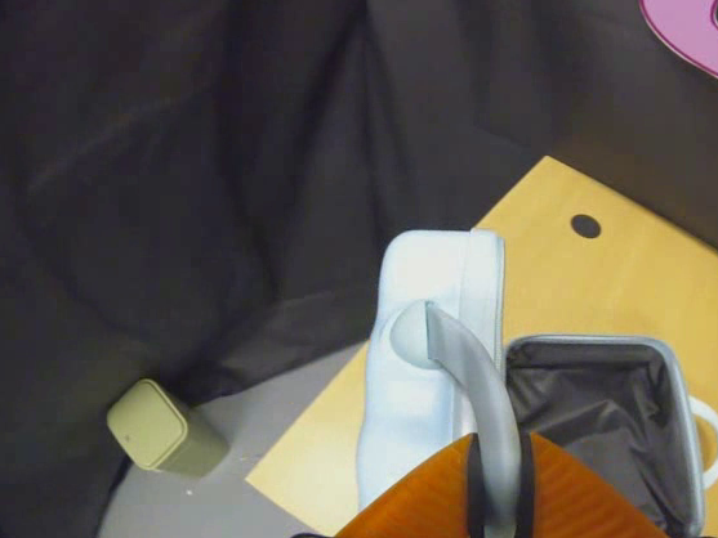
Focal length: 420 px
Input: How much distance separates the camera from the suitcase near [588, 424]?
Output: Approximately 0.351 meters.
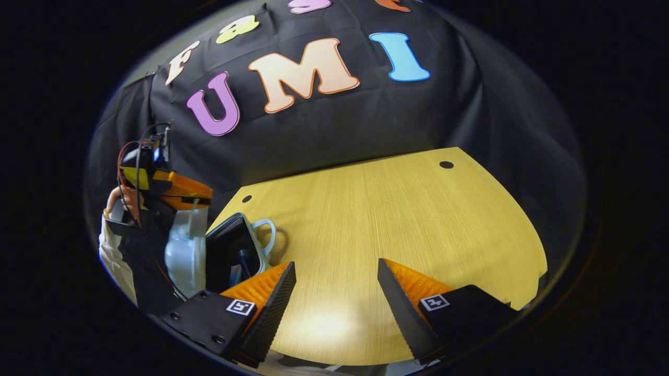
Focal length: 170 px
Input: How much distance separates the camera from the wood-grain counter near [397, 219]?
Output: Approximately 0.409 meters.
